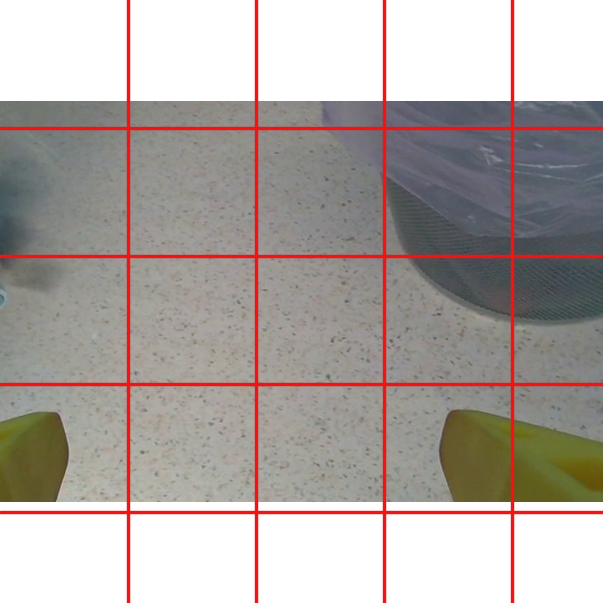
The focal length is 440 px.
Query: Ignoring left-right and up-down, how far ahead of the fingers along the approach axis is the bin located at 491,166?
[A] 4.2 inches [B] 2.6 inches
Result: B
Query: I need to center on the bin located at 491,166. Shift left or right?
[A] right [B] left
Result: A
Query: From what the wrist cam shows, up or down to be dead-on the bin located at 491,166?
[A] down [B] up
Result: B
